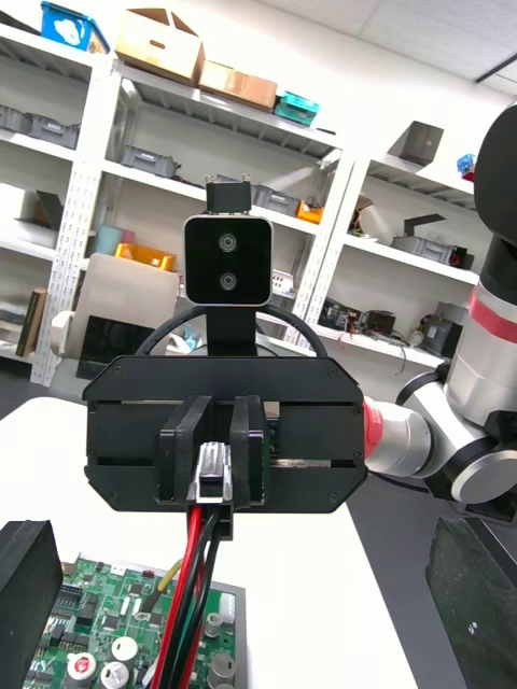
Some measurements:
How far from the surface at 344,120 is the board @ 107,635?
2.77 m
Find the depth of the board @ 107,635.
0.32 m
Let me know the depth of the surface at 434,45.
2.34 m
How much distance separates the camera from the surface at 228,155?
2.65 m
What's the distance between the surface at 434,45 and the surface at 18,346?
2.94 m
